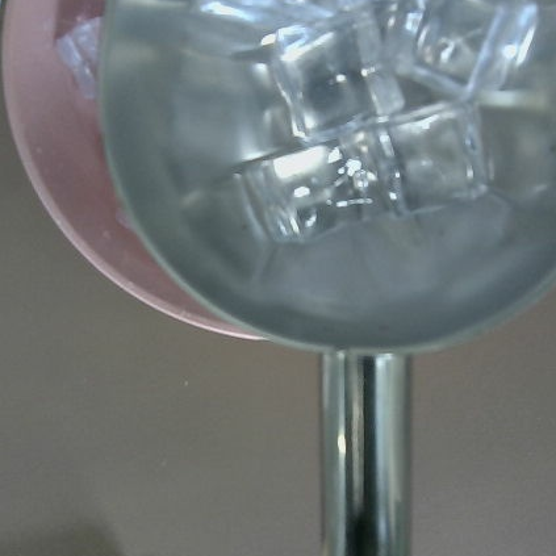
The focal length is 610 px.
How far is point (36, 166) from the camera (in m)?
0.197
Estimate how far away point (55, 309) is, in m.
0.296
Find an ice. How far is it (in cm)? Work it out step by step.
Position in the image: (464, 29)
Edges: (398, 14), (525, 55)
Size in pixels = sqrt((525 - 398)^2 + (55 - 14)^2) = 133 px
Real size ≈ 2.5 cm
Depth = focal length * real size / size in pixels = 610 * 2.5 / 133 = 11.5 cm
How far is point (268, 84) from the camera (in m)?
0.118
